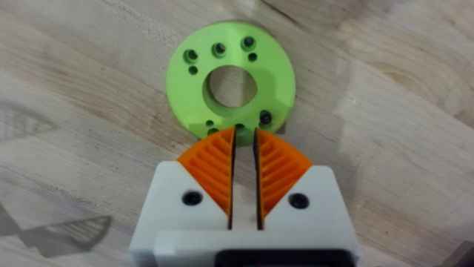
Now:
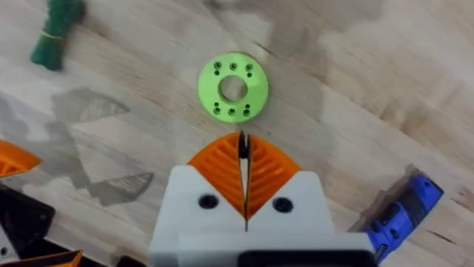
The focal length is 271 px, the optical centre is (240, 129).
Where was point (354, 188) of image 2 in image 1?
[422, 239]
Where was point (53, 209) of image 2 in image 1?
out of view
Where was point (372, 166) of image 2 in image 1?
[457, 208]
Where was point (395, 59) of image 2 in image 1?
out of view
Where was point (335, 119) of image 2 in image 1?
[404, 137]
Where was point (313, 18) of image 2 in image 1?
out of view
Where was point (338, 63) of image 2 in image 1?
[423, 40]
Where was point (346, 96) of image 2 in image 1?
[429, 100]
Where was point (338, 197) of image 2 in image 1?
[394, 250]
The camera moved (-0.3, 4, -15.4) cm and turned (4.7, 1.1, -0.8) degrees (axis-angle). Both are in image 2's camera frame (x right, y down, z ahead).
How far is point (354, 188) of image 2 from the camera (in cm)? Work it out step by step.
In image 1: (422, 239)
Lens distortion: small
Corrected for the turn = (422, 239) rotated by (-4.7, -1.1, 0.8) degrees = (420, 267)
Shift in y = 267 − 188 = 79 px
Pixels from centre = 267 − 129 = 138 px
Depth = (focal length × move down − pixels from centre × move ahead) / shift = (271 × 4 − 138 × (-15.4)) / 79 = (1084 − (-2125.2)) / 79 = 3209.2 / 79 = 40.6 cm
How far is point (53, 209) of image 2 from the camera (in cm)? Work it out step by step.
In image 1: out of view, so can't triangulate
Depth ≈ 44.6 cm
